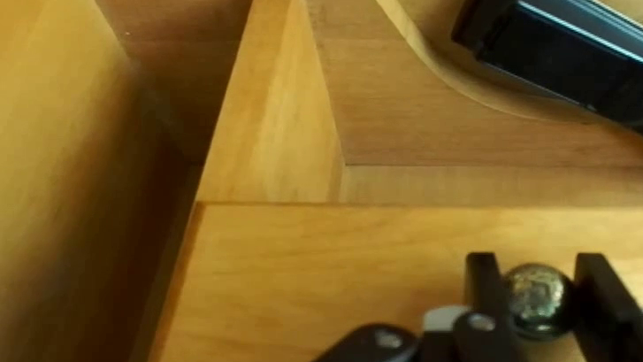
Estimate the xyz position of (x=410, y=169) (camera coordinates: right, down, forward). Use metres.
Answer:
(0.056, -0.007, 0.404)

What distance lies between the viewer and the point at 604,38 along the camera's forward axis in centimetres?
29.3

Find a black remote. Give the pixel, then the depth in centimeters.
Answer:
[631, 74], 30.2 centimeters

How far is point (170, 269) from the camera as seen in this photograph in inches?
15.15

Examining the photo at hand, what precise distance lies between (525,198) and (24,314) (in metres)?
0.266

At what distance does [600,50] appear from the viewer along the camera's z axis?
294 millimetres

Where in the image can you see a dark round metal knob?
[539, 296]

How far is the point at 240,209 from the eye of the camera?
0.206 m

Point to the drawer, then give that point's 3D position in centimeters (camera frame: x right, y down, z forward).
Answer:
[287, 269], at (-1.0, 2.6, 18.9)

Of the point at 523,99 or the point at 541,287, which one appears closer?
the point at 541,287

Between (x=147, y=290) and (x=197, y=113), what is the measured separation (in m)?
0.105

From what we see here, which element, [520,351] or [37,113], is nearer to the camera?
[520,351]

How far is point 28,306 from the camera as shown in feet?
0.924

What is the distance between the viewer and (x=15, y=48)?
0.283 m

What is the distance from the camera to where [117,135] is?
0.352 meters

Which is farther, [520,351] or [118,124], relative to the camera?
[118,124]

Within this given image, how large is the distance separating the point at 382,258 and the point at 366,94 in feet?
0.621

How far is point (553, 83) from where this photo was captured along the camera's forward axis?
0.314m

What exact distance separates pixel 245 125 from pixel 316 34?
0.095m

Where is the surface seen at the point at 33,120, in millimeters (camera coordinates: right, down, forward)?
(-117, -24, 290)
